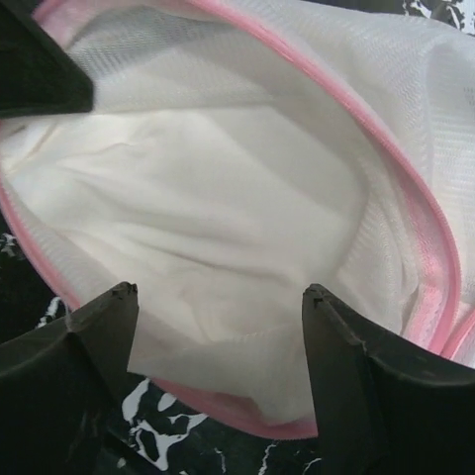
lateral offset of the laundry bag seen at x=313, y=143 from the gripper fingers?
1.5 in right
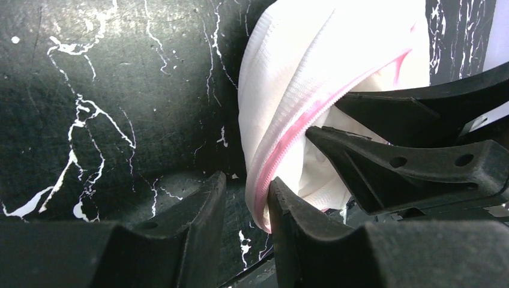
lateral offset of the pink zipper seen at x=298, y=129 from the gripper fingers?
1.0 in right
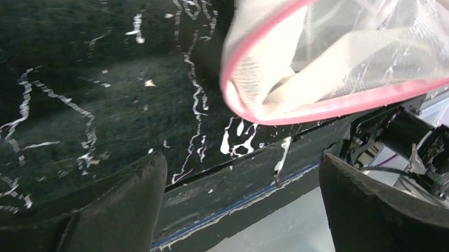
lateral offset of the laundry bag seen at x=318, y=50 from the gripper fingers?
2.0 in right
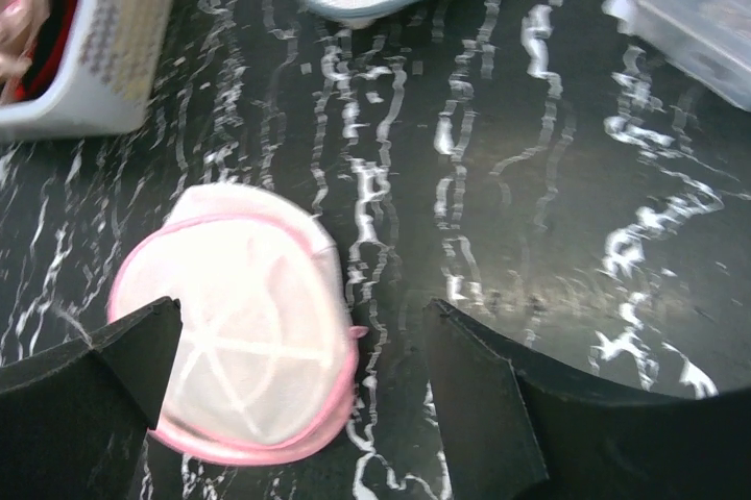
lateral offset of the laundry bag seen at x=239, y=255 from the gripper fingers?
1.6 in left
